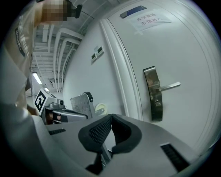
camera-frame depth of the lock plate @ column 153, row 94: 247 mm
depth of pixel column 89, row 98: 318 mm
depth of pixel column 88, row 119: 69 mm
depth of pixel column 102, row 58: 456 mm
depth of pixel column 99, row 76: 499 mm
